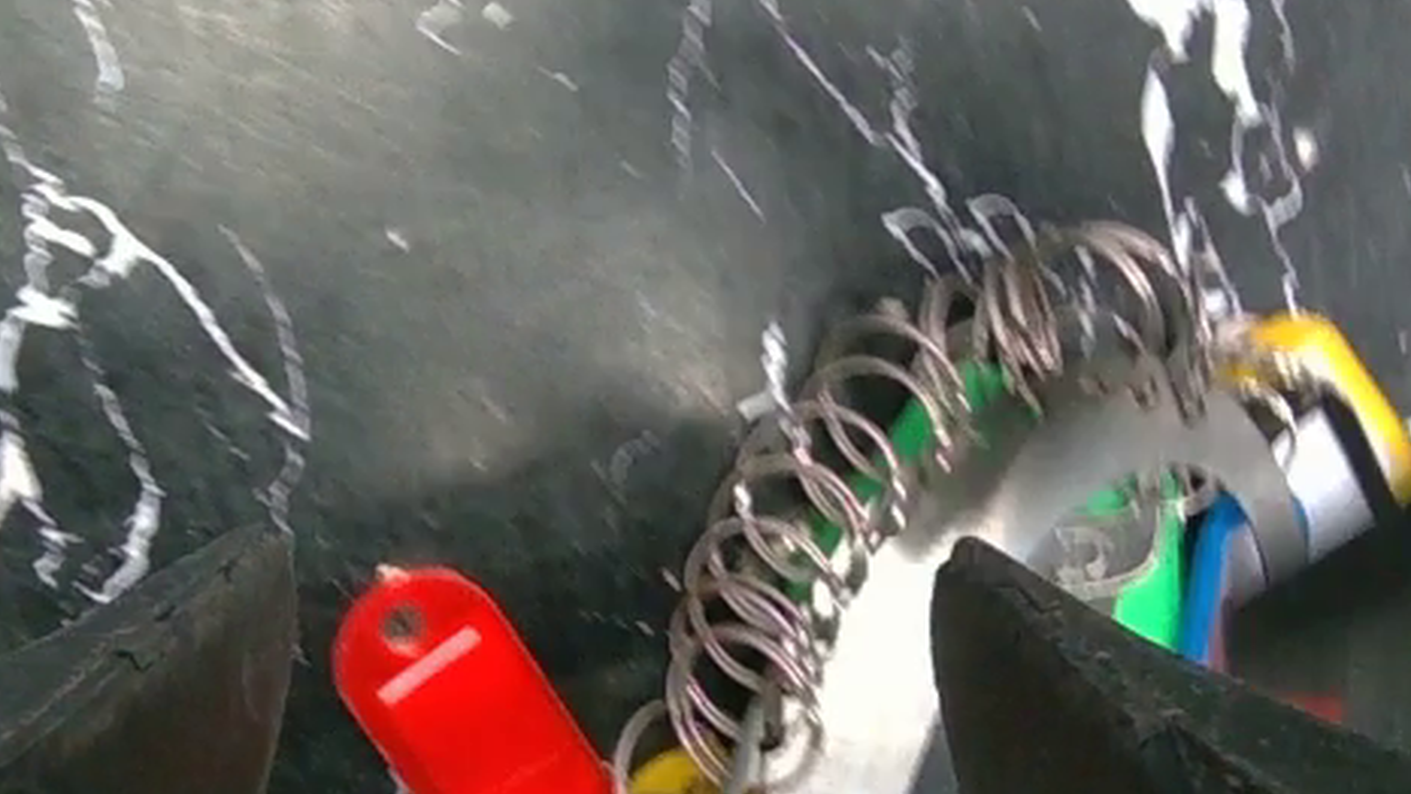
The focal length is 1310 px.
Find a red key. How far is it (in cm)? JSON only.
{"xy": [449, 698], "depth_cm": 16.5}
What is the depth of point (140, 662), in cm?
10.4
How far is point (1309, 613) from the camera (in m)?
0.122
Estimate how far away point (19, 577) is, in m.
0.153
